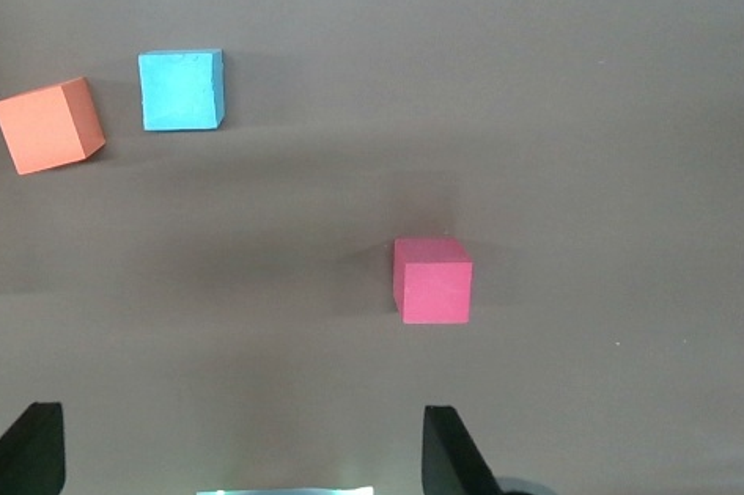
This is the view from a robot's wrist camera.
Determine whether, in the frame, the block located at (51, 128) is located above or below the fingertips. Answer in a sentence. In the frame, the block located at (51, 128) is above the fingertips.
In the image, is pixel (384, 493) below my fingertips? Yes.
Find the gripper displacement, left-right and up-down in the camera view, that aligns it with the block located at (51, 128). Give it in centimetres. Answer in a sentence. To center the block located at (51, 128) on the tool axis, the gripper moves 18 cm to the left and 8 cm up.
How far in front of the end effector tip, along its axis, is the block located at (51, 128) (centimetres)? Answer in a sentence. To be level with the block located at (51, 128), the gripper must still advance 33 cm.
